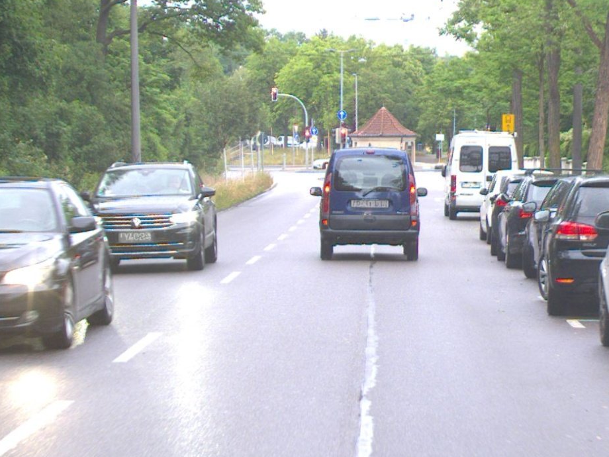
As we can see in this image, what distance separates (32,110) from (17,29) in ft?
20.1

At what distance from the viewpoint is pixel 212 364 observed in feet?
56.9

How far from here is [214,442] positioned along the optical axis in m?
12.4

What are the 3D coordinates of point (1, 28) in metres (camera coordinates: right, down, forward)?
(-8.68, -5.68, 65.31)

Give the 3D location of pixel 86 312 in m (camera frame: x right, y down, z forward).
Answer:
(-1.84, 0.70, 19.18)

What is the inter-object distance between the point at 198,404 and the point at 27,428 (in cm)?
178

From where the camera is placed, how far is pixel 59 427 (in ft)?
43.3

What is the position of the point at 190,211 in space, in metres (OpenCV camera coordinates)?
(-1.70, -0.25, 33.83)

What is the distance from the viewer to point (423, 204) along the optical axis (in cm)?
3598

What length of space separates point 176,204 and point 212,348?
1533 centimetres

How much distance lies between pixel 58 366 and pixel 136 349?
1341 mm

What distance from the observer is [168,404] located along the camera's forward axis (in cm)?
1473

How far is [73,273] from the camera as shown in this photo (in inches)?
763

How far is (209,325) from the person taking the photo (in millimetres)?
21145

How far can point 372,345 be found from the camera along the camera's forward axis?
1897 cm

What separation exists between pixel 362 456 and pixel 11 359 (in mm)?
6878

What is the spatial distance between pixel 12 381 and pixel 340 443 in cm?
445

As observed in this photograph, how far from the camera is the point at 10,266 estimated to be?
62.6 ft
